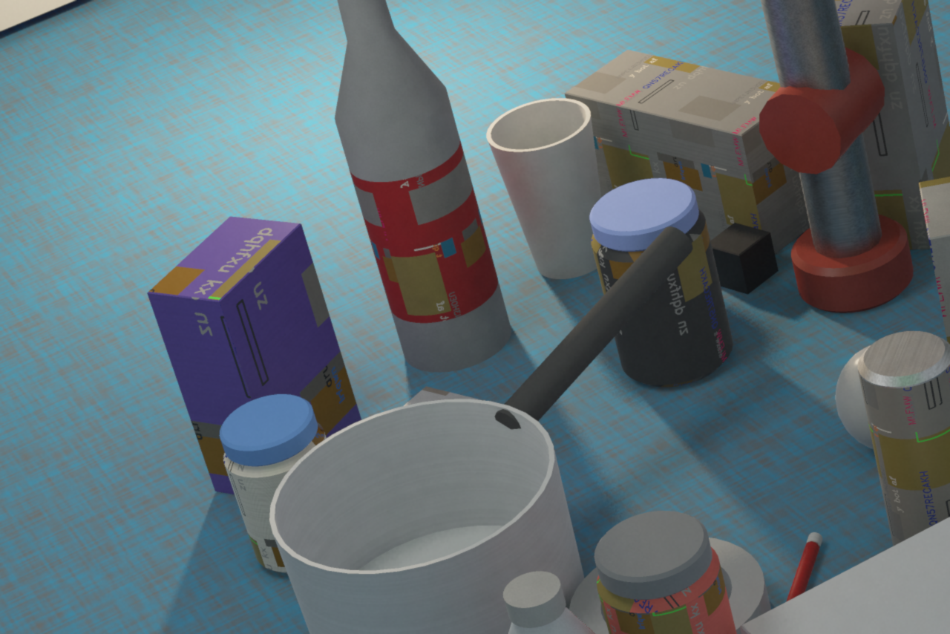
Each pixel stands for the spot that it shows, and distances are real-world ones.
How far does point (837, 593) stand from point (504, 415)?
280mm

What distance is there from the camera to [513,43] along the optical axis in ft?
7.773

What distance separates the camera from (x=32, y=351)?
2.119 meters

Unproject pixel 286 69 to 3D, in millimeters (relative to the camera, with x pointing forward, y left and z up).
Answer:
(2430, 158, 207)

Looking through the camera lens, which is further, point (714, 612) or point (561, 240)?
point (561, 240)

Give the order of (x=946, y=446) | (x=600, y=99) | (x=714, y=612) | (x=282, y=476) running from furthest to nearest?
(x=600, y=99), (x=282, y=476), (x=946, y=446), (x=714, y=612)

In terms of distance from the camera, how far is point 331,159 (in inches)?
89.29

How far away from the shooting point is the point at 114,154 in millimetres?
2369

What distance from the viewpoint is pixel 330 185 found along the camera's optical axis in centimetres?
223.2

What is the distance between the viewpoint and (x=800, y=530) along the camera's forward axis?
1.713 metres

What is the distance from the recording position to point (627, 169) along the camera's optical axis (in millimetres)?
2042

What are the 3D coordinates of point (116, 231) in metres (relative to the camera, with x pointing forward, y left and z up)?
(2.251, 0.278, 0.067)

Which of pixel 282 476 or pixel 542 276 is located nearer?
pixel 282 476

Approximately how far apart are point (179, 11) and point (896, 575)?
4.074 feet

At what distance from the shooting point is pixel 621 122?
201.9 centimetres

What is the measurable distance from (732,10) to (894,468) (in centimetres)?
78.3

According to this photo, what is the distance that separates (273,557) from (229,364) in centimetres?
12.6
